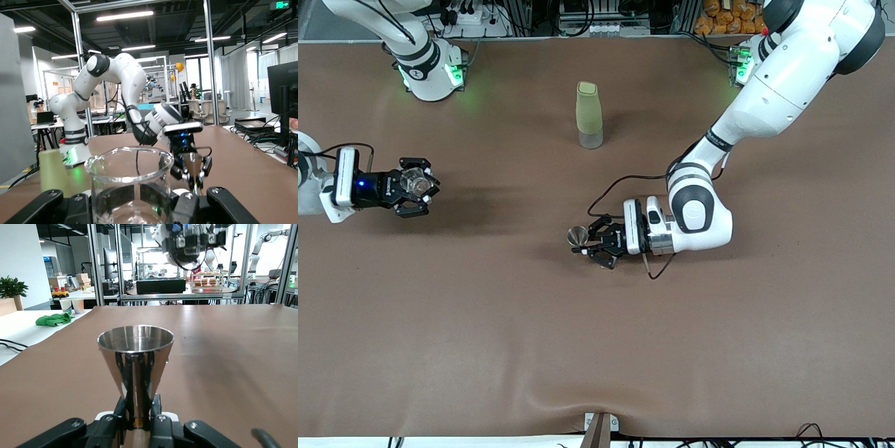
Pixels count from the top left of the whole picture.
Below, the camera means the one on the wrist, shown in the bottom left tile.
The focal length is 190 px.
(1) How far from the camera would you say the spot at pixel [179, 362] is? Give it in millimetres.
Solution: ~506 mm
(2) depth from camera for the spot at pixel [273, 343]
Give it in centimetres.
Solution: ~59 cm
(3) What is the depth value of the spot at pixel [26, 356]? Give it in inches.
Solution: ~23 in
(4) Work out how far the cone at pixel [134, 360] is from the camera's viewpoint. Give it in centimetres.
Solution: ~10 cm
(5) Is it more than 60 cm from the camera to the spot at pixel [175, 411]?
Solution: no
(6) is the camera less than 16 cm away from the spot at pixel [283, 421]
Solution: no
